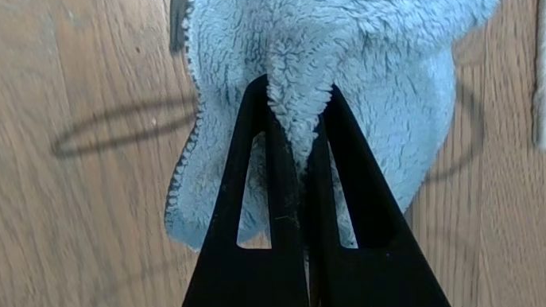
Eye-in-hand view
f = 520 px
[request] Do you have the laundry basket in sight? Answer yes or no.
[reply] No.
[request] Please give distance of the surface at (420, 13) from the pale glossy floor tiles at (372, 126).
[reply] I can't find the pale glossy floor tiles in this picture.
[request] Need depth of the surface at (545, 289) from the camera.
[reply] ~357 mm.
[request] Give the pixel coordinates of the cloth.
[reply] (342, 5)
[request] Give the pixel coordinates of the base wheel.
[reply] I don't see any base wheel in this image.
